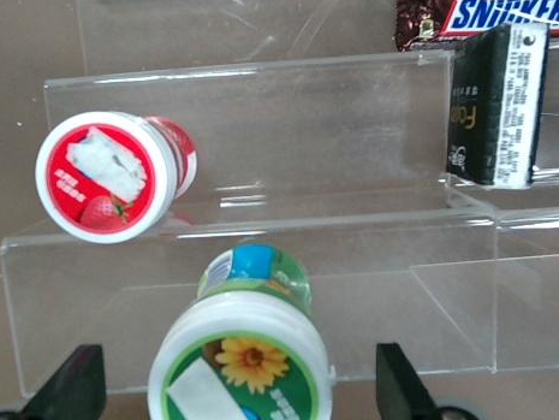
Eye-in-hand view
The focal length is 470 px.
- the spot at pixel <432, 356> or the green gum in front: The green gum.
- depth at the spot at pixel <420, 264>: 21.8 cm.
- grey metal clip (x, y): Not in view.
